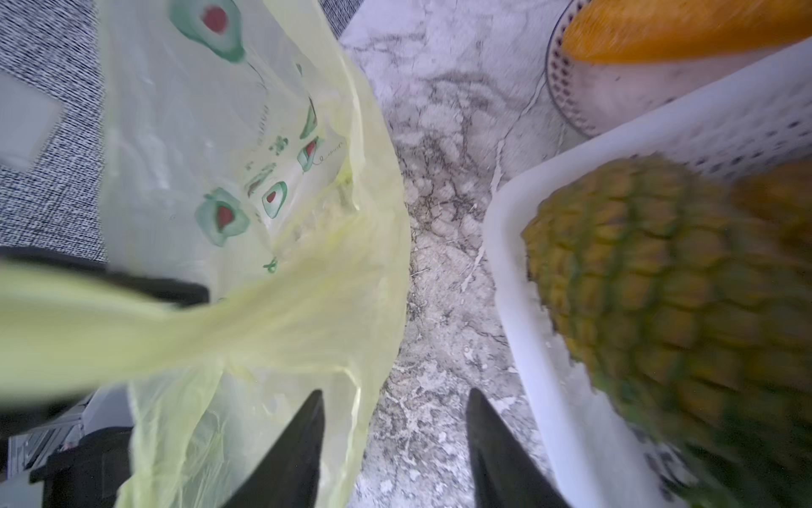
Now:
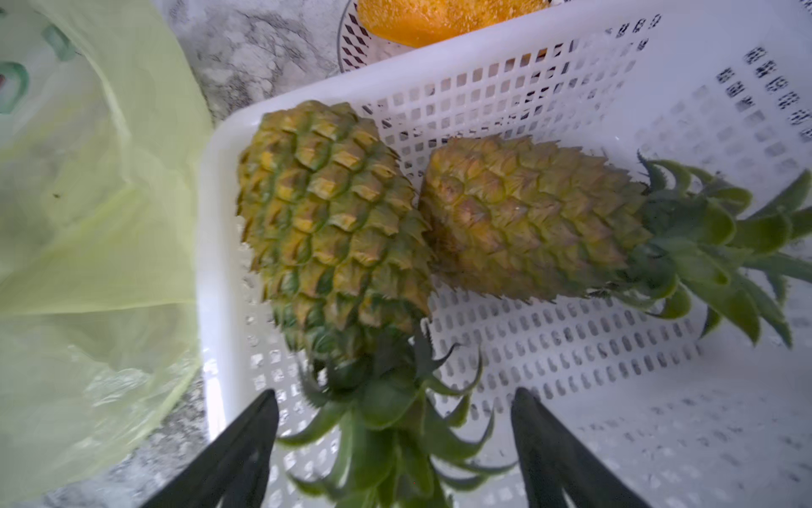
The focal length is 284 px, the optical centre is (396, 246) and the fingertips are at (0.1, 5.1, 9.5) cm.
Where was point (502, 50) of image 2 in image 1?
out of view
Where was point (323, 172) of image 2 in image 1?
[685, 239]
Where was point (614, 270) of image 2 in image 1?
out of view
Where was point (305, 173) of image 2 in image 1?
[663, 243]
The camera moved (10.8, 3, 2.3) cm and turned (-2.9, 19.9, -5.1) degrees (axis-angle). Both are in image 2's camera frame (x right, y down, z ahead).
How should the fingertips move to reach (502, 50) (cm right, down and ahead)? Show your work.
Same point in image 1: out of view, so can't triangulate
Depth by eye ≈ 17.2 cm
Right of the camera ≈ 6.5 cm
Down from the camera ≈ -11.1 cm
From the fingertips = (right, down, depth) - fingertips = (6.5, -11.1, 17.2) - (0.1, 5.1, 9.5) = (6.4, -16.2, 7.7) cm
Between the fingers? no
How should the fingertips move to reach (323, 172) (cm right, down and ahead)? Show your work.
Same point in image 1: (685, 239)
Lens distortion: small
Corrected for the turn = (685, 239) rotated by (2.9, -19.9, 5.1) degrees = (532, 244)
Disparity in x = 532 - 323 = 209 px
Pixels from centre = 532 - 396 = 136 px
Depth = (focal length * move right - pixels from centre * move ahead) / disparity = (284 * 10.8 - 136 * 2.3) / 209 = (3067.2 - 312.8) / 209 = 2754.4 / 209 = 13.2 cm
Right of the camera ≈ -3.4 cm
Down from the camera ≈ -3.2 cm
From the fingertips = (right, down, depth) - fingertips = (-3.4, -3.2, 13.2) - (0.1, 5.1, 9.5) = (-3.5, -8.3, 3.7) cm
Between the fingers? no
